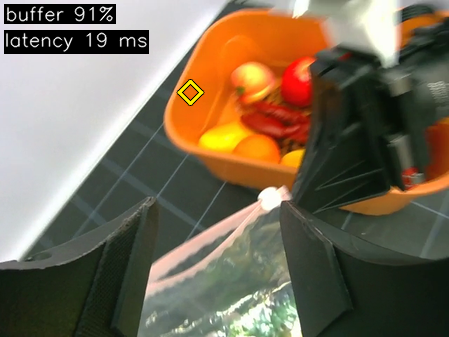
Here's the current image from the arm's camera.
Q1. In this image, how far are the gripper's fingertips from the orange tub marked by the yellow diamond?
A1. 13.6 in

